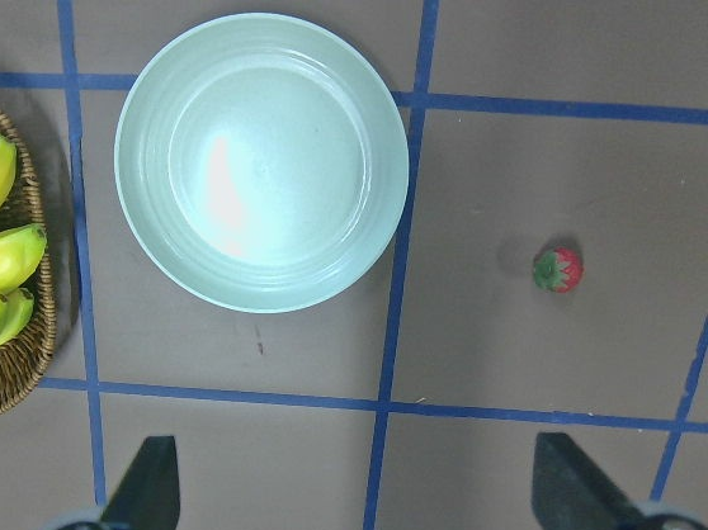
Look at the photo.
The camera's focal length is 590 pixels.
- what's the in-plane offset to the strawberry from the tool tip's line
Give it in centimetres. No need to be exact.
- right by 15 centimetres and up by 1 centimetre
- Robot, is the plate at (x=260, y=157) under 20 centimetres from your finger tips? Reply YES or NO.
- NO
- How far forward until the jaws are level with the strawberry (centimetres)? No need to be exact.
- 26 centimetres
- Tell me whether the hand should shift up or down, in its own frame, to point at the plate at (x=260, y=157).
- up
